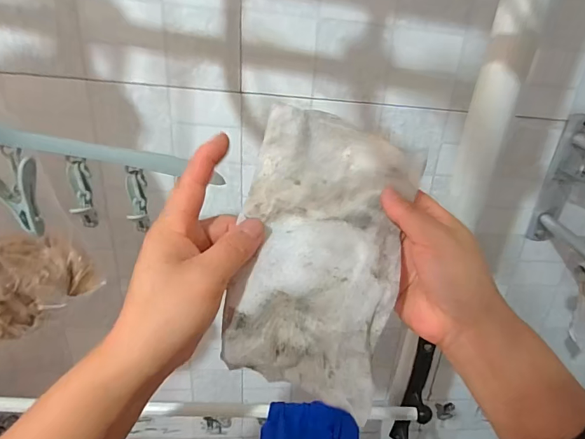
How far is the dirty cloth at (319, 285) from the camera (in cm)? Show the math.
Opposite edges: (350, 122), (290, 385)
True size ≈ 18.9 cm
Size in the image = √((350 − 290)² + (385 − 122)²) = 270 px
Focal length ≈ 410 px
Distance = focal length × true size ÷ size in the image = 410 × 18.9 ÷ 270 = 28.7 cm
